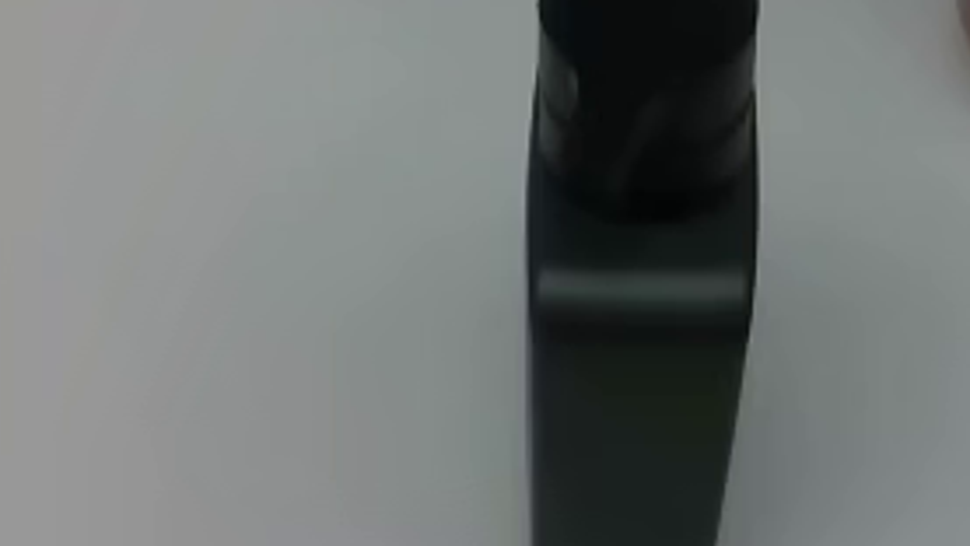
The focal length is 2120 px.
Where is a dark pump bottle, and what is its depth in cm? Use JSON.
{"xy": [649, 159], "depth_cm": 28.6}
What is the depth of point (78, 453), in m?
0.407
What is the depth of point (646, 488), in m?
0.349
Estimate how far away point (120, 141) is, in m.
0.451
